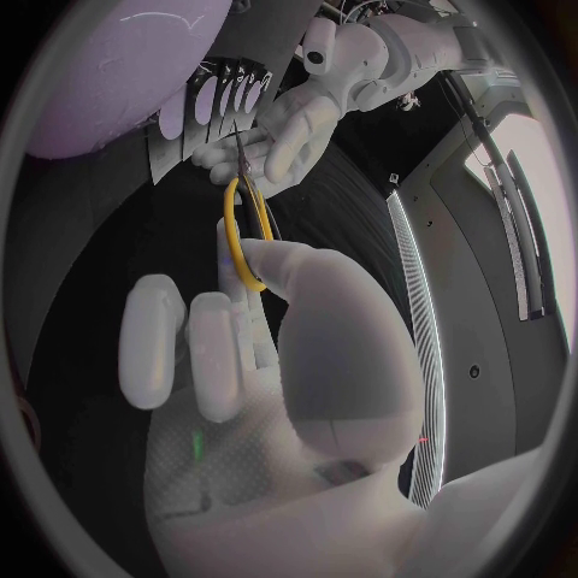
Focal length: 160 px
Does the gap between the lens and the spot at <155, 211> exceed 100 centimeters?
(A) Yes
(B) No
B
